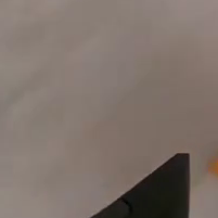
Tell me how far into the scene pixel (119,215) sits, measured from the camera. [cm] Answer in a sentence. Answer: In camera coordinates, pixel (119,215) has a depth of 7.0 centimetres.
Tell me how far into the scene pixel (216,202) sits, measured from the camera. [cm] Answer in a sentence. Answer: In camera coordinates, pixel (216,202) has a depth of 13.1 centimetres.
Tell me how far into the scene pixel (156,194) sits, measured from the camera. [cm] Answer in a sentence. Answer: In camera coordinates, pixel (156,194) has a depth of 7.7 centimetres.
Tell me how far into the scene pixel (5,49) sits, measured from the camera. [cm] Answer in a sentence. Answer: In camera coordinates, pixel (5,49) has a depth of 13.1 centimetres.
